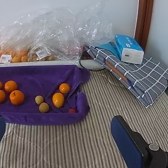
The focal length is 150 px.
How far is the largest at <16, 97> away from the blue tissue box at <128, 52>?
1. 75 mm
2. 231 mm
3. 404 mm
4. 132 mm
3
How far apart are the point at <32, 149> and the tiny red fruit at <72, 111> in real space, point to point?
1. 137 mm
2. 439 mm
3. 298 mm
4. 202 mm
1
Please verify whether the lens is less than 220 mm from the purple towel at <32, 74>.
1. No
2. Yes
1
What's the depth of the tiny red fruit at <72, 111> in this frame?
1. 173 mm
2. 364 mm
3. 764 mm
2
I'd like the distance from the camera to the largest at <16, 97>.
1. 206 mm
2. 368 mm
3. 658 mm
2
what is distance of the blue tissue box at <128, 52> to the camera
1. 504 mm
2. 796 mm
1
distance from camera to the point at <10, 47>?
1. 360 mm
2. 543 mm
2
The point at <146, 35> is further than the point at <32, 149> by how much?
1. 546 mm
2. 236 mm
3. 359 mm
3
